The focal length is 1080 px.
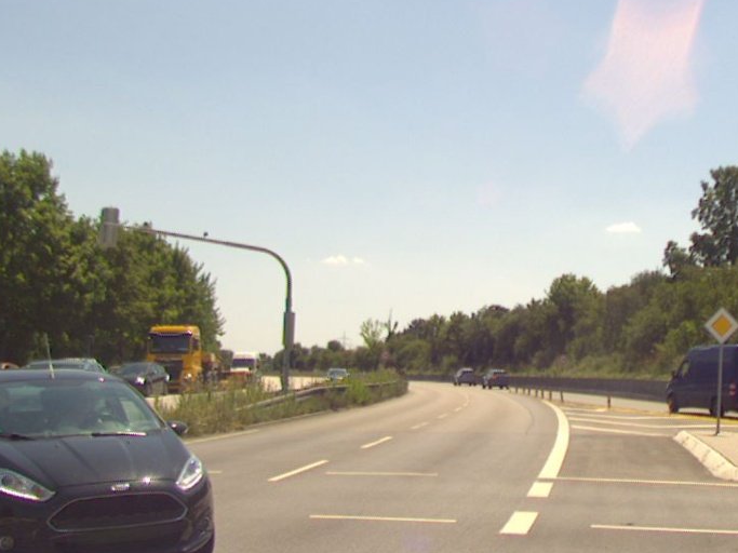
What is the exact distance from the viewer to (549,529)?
1028 cm

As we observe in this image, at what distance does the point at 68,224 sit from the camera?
200 ft

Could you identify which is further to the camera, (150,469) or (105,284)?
(105,284)

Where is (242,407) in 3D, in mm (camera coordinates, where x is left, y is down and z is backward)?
(3313, 3424, -28758)

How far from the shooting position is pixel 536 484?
46.7ft

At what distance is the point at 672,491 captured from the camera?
13.6 m

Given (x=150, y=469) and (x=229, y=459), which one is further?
(x=229, y=459)

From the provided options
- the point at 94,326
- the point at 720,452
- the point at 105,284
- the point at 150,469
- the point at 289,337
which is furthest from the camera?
the point at 94,326

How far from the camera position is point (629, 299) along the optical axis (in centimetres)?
6868

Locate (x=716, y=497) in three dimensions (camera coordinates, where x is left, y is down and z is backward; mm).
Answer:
(-4360, 2679, -13070)

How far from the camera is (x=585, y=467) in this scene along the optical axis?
16.9 m

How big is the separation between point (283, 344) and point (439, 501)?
2419cm

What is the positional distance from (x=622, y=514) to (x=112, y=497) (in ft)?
19.1

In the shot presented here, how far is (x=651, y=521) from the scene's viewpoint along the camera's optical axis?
35.6 ft

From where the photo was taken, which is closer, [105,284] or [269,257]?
[269,257]

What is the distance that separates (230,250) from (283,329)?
3.17 metres

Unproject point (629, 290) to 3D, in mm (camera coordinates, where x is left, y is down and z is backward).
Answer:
(-17219, 876, -69906)

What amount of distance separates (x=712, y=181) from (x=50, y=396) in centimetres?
6464

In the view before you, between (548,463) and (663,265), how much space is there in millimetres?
53314

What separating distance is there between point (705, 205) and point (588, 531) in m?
61.8

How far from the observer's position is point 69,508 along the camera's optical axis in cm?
769

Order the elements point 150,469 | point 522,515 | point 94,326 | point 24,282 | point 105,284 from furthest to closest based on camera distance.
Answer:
1. point 94,326
2. point 105,284
3. point 24,282
4. point 522,515
5. point 150,469

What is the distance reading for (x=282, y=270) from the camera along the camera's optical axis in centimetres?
3645
